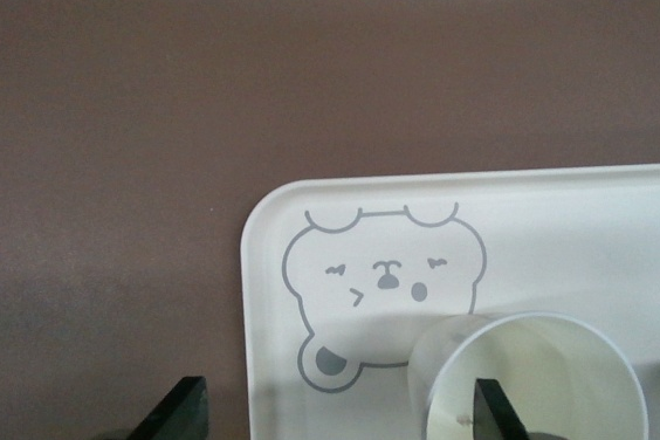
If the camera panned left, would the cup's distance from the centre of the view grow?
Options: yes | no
yes
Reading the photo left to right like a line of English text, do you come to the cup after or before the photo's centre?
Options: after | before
after
